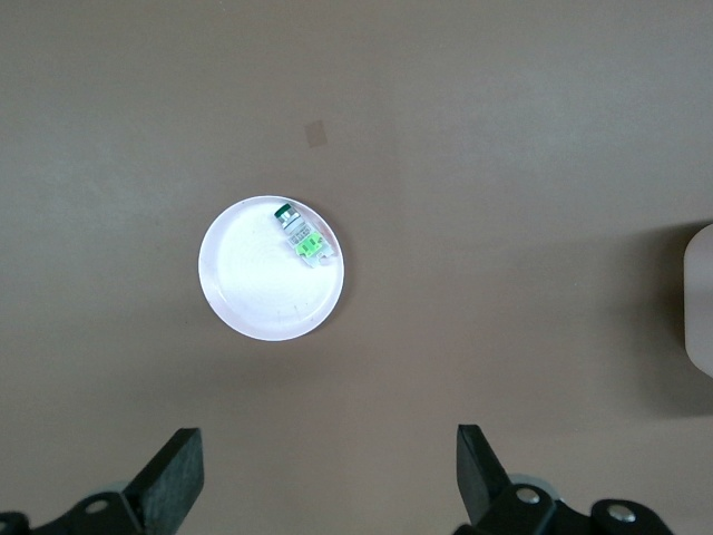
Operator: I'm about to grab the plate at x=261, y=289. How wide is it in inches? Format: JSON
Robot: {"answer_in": 7}
